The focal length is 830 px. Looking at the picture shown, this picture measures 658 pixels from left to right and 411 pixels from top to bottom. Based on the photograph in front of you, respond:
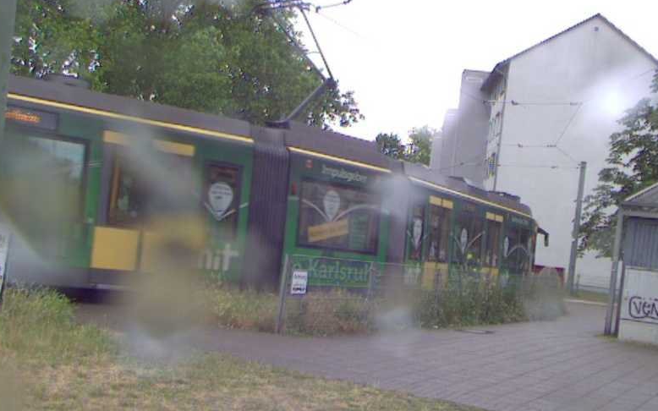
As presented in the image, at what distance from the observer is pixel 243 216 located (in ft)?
48.0

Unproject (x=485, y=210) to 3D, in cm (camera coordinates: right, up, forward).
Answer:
(420, -16, 2246)

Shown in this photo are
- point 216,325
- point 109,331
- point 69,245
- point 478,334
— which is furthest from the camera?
point 478,334

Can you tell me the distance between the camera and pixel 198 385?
7.38 metres

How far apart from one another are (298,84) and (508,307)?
87.1ft

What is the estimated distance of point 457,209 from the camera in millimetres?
20623

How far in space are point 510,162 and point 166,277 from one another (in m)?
43.7

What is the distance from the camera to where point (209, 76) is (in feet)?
111

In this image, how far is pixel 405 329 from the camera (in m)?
14.4

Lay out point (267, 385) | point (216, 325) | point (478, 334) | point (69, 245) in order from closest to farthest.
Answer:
point (267, 385) < point (216, 325) < point (69, 245) < point (478, 334)

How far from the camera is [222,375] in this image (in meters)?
8.02

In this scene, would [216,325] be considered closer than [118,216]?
Yes

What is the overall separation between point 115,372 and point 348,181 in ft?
30.2

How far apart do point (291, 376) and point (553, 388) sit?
3057 millimetres

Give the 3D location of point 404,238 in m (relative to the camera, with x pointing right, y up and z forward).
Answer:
(1.63, -0.68, 17.84)

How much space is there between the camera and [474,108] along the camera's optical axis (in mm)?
63823

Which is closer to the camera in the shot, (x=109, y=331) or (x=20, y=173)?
(x=109, y=331)

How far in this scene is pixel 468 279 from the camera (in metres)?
17.9

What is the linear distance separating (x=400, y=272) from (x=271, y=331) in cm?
635

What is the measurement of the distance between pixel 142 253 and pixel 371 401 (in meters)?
7.00

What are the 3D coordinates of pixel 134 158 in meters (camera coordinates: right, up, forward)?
(-3.66, 0.83, 15.88)

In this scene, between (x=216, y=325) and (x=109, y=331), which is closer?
(x=109, y=331)

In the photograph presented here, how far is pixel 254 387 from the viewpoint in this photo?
7645mm
